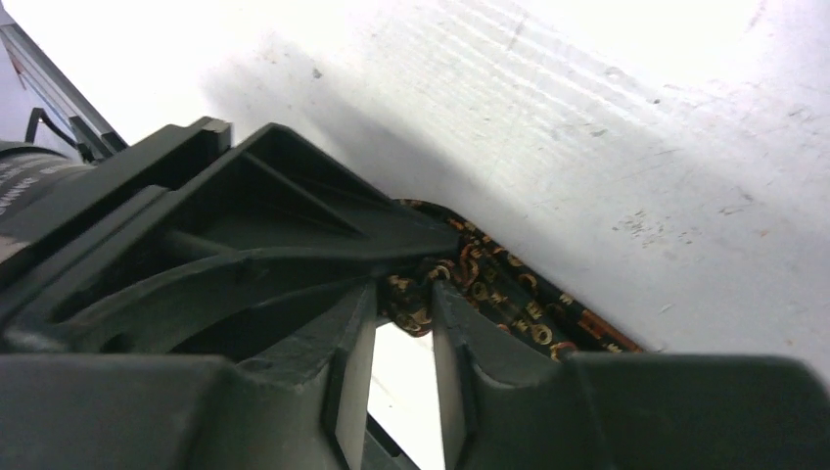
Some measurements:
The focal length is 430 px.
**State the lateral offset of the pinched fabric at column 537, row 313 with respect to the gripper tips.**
I need to move sideways to line up with the pinched fabric, and the move is 1.9 in right.

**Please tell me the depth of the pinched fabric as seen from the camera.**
The camera's distance to the pinched fabric comes out to 5.9 in.

